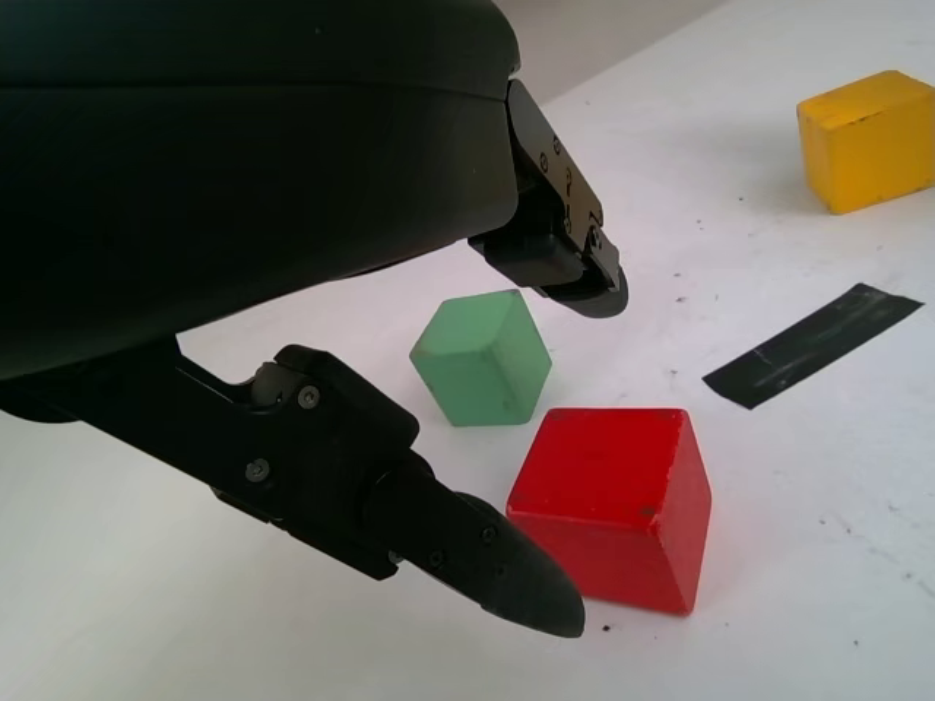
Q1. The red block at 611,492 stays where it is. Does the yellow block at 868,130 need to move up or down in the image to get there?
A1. down

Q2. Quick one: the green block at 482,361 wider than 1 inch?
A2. Yes

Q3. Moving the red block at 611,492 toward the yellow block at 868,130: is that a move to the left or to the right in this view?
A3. right

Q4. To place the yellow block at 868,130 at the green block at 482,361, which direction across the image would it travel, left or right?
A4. left

